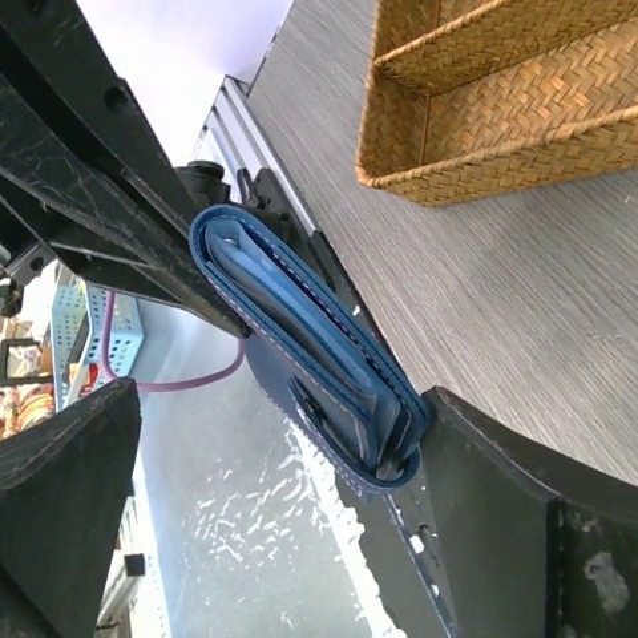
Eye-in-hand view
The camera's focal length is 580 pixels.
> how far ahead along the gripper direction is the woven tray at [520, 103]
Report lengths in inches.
9.7 inches
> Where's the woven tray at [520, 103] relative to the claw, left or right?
right
